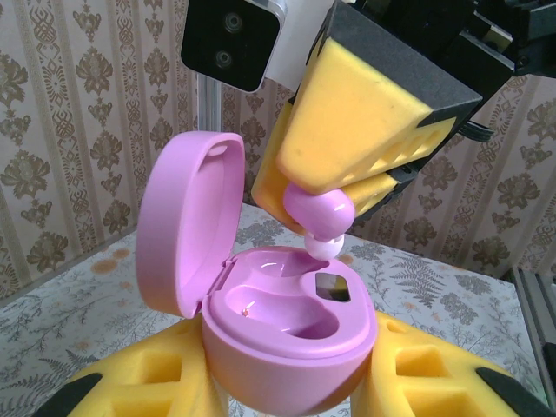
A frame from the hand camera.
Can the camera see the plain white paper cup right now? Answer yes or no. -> no
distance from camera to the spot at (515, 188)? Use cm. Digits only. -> 62.4
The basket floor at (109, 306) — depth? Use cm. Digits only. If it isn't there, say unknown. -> unknown
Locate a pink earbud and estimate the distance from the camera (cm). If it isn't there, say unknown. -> (319, 213), 9.1 cm
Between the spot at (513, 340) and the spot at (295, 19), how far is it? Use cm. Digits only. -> 56.5
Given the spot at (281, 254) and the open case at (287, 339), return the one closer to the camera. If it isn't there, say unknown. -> open case at (287, 339)
